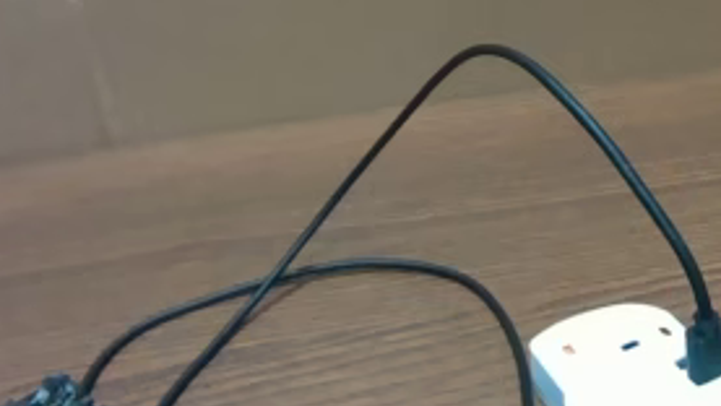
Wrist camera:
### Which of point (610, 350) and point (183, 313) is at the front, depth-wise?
point (610, 350)

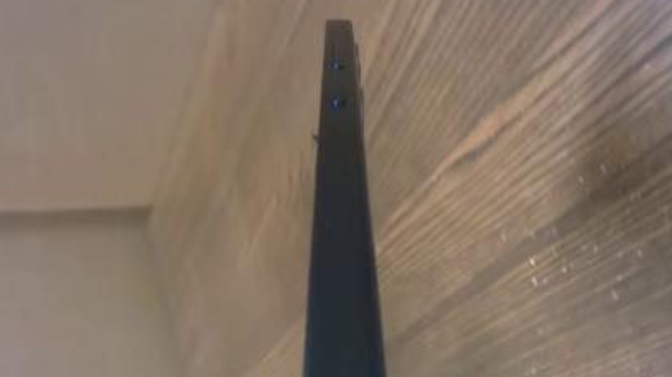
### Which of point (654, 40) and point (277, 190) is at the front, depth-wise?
point (654, 40)

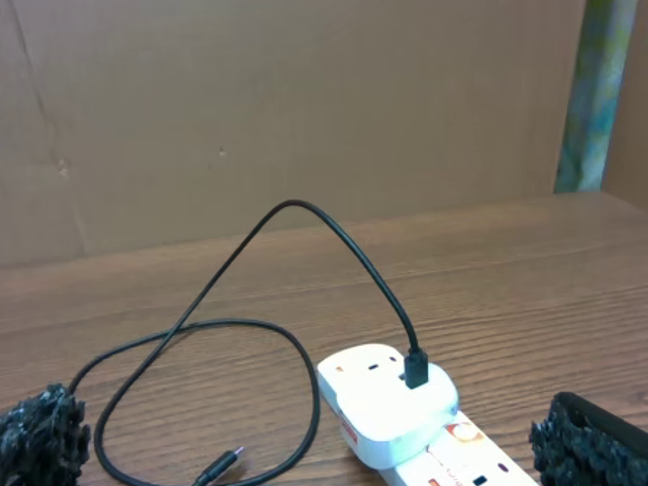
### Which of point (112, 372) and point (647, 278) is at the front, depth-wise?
point (112, 372)

